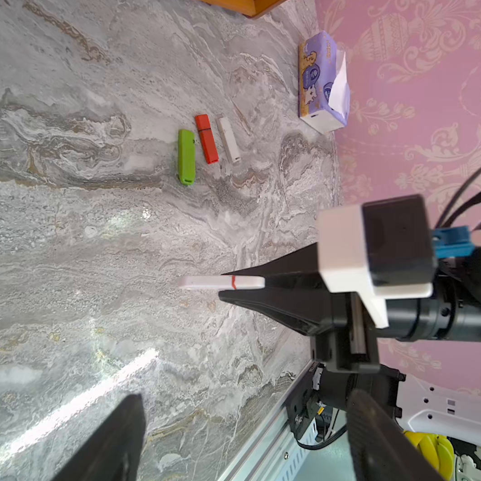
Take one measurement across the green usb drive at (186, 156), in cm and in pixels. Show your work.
True size ≈ 5.9 cm
Edge pixels: (186, 129), (186, 184)
Size in pixels = 184 - 129 = 55 px
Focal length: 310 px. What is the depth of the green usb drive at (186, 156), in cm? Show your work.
Depth = focal length * true size / size in pixels = 310 * 5.9 / 55 = 33.3 cm
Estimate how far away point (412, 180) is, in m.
0.67
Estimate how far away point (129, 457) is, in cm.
8.3
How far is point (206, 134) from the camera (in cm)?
37.5
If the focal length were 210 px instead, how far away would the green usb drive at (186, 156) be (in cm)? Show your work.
Depth = focal length * true size / size in pixels = 210 * 5.9 / 55 = 22.5 cm
